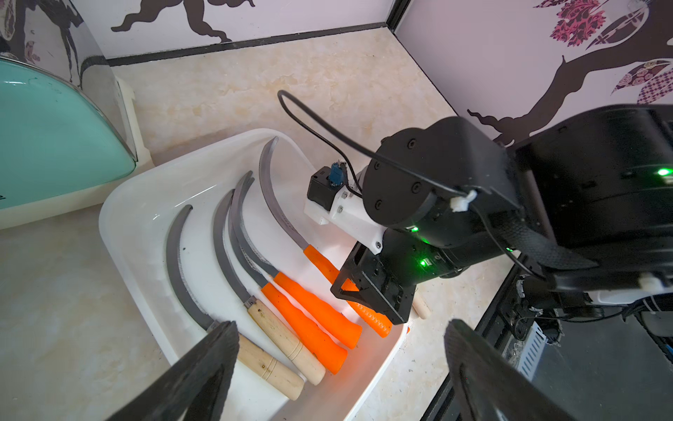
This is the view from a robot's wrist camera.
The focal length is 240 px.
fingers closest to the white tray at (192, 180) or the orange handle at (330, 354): the orange handle
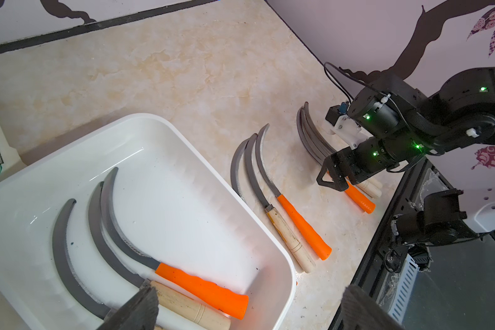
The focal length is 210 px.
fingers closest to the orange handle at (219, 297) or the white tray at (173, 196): the orange handle
